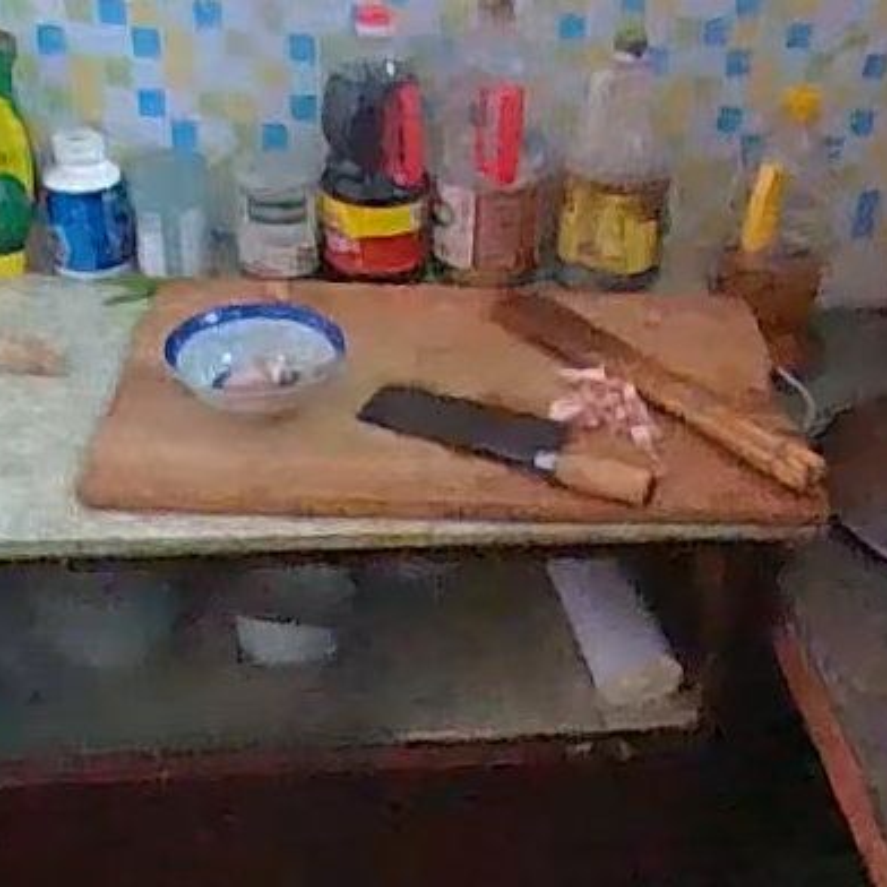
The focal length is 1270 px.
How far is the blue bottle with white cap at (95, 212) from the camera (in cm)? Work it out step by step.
Endpoints: (80, 127), (95, 279)
True size ≈ 14.9 cm
Apparent size = √((95 − 80)² + (279 − 127)²) = 153 px
Depth = focal length × true size / apparent size = 1270 × 14.9 / 153 = 123.7 cm
